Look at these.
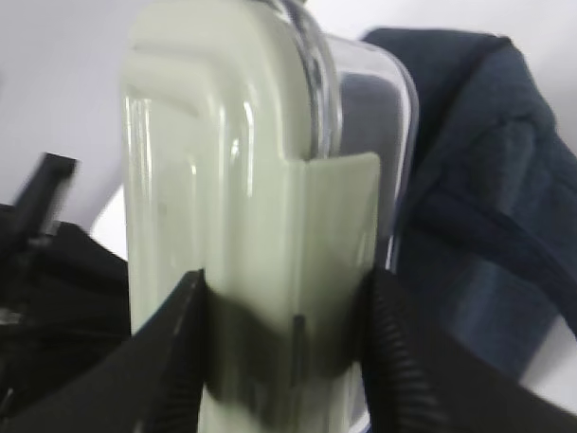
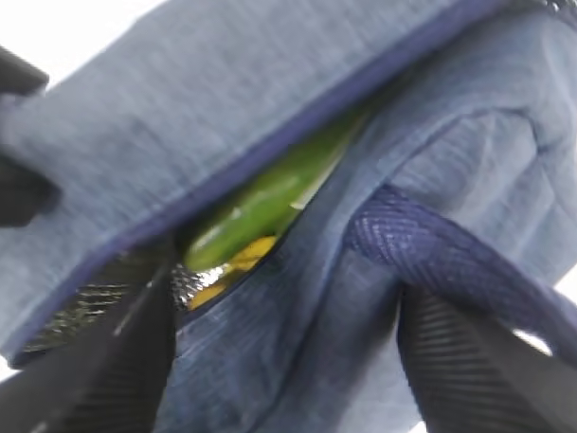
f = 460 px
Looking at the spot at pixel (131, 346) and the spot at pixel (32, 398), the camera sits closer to the spot at pixel (32, 398).
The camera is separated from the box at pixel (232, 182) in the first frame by ninety-three millimetres.
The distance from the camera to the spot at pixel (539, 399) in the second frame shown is sixty-six millimetres.
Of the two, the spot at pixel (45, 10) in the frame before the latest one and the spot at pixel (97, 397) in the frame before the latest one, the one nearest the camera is the spot at pixel (97, 397) in the frame before the latest one.
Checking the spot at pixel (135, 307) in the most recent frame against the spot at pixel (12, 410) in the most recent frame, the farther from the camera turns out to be the spot at pixel (135, 307) in the most recent frame.
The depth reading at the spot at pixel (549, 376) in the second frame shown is seventy-three millimetres.
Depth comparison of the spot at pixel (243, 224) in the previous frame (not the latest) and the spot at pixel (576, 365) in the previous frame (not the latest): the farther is the spot at pixel (576, 365) in the previous frame (not the latest).
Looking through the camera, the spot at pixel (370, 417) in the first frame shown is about one hundred seven millimetres away.
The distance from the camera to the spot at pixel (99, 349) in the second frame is eighty-two millimetres.
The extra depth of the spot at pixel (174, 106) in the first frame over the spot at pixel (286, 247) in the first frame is twenty-five millimetres.
